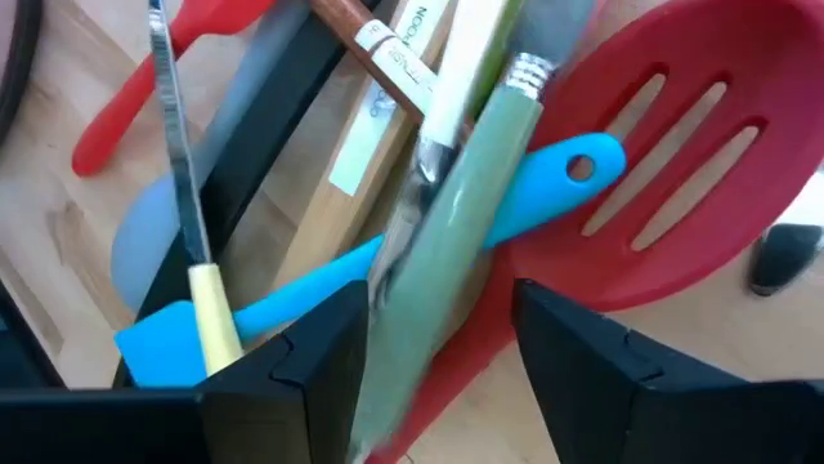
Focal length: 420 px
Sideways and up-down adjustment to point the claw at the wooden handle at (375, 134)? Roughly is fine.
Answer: Left by 2 centimeters, then up by 4 centimeters.
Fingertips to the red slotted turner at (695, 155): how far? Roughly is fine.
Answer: Approximately 7 centimeters.
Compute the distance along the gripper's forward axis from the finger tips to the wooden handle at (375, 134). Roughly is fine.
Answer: Approximately 3 centimeters.
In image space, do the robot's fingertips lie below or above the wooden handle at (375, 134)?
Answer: Below.
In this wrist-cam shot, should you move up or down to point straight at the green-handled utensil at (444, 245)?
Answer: Up.
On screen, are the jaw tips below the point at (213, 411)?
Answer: No.
